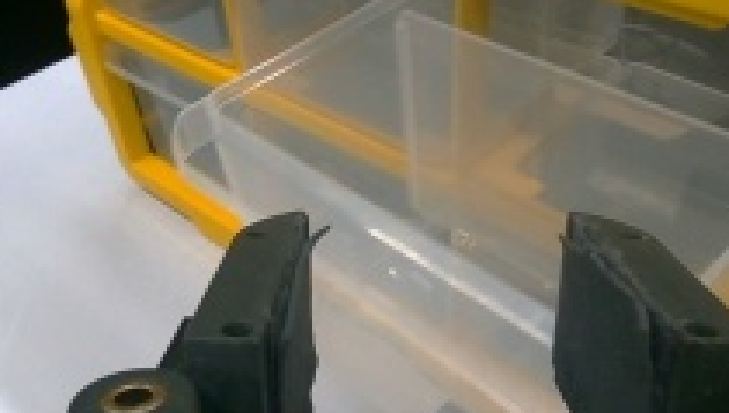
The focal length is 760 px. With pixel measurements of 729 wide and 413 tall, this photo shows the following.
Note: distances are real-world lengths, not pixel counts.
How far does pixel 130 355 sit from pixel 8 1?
34.69 inches

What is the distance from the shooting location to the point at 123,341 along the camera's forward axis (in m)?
0.39

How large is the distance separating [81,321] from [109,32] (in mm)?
154

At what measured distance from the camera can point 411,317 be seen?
142 millimetres

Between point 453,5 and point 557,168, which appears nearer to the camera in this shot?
point 557,168

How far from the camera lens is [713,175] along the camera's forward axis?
0.17 m

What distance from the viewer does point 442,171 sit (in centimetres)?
23.6

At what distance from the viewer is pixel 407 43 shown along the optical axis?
0.22 m

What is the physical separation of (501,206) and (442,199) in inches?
0.91

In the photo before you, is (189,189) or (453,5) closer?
(453,5)

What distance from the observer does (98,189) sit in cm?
48.9

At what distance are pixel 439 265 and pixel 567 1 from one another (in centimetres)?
13.6

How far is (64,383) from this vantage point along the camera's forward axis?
0.37 metres

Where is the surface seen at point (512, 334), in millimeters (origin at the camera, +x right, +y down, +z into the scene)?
(23, 20, 116)

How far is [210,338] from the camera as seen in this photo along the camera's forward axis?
0.08 meters

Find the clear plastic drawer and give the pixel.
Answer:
[512,189]

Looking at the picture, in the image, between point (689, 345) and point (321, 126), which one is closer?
point (689, 345)

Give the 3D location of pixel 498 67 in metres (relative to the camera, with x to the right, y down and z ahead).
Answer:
(0.035, -0.035, 0.197)
